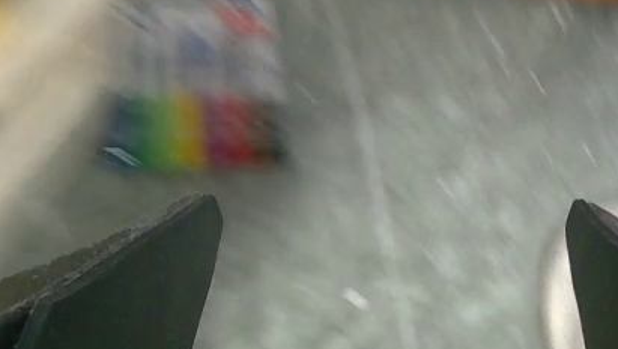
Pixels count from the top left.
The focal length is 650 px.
Which is further into the scene, the surface at <35, 12> or the surface at <130, 169>?
surface at <130, 169>

distance camera the surface at <471, 187>
Report lengths in inches.
16.8

From the camera, how far is the surface at <315, 270> in inches?
14.9

What's the distance from my viewpoint to the surface at <351, 331> in inches?
14.7

Is the camera closer to the surface at <430, 137> than to the surface at <14, 92>?
no

Estimate the real-world distance between the surface at <430, 137> and the surface at <315, 270>. Report lengths in inches.
4.8

How distant is the surface at <35, 12> from the surface at <130, 169> in inches?
7.6

